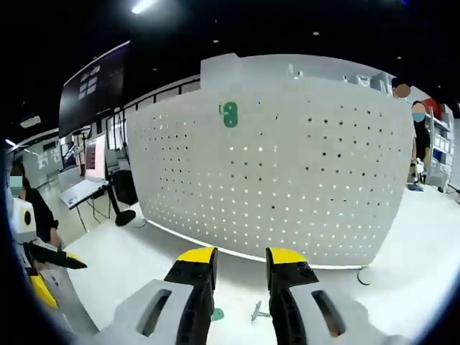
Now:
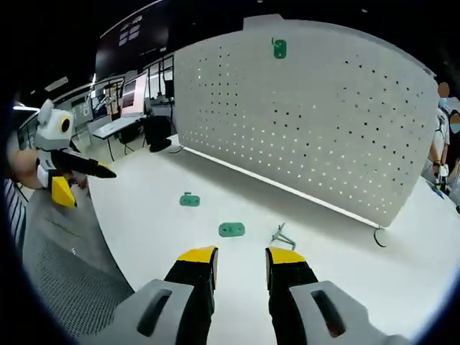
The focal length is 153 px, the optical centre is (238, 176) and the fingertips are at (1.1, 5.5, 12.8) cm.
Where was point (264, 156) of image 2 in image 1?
[228, 224]
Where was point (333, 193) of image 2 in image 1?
[309, 249]
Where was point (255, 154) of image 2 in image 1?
[218, 223]
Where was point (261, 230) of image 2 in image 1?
[239, 310]
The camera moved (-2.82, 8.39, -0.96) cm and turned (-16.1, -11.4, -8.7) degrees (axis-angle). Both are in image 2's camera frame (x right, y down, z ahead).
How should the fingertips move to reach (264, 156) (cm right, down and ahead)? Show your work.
In image 1: (228, 224)
Lens distortion: too large to triangulate
Depth ≈ 35.6 cm
Right of the camera ≈ 6.0 cm
Down from the camera ≈ -4.8 cm
From the fingertips = (right, down, depth) - fingertips = (6.0, -4.8, 35.6) - (1.1, 5.5, 12.8) = (4.9, -10.3, 22.8) cm
Would closing now pinch that exact spot? no
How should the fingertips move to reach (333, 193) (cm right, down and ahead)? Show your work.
In image 1: (309, 249)
Lens distortion: too large to triangulate
Depth ≈ 28.7 cm
Right of the camera ≈ 20.6 cm
Down from the camera ≈ 3.8 cm
From the fingertips = (right, down, depth) - fingertips = (20.6, 3.8, 28.7) - (1.1, 5.5, 12.8) = (19.5, -1.7, 15.9) cm
Would closing now pinch that exact spot? no
